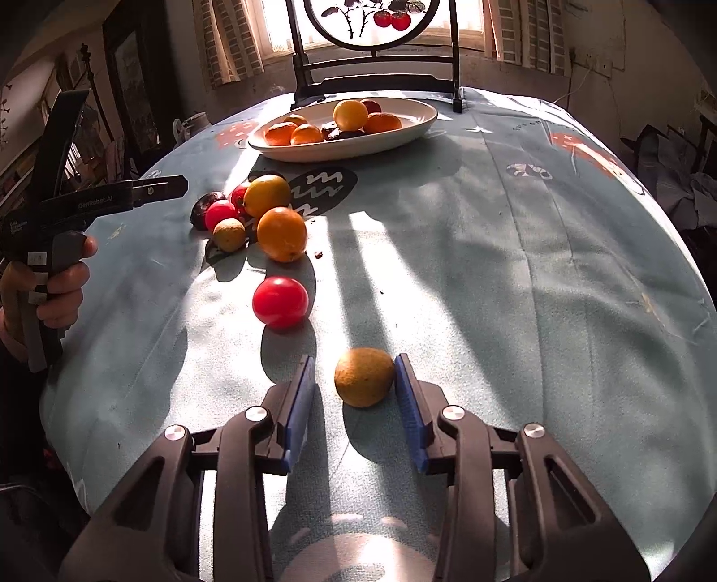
From the lens, the small brownish-yellow fruit seen at (364,377) is about 4.2 inches away.
Between the point at (394,340) and the point at (386,79), the one lying at greater depth is the point at (386,79).
The image puts the point at (213,292) at a depth of 7.0 inches.
The point at (382,119) is at a depth of 10.3 inches.
The point at (361,447) is at a depth of 4.0 inches.
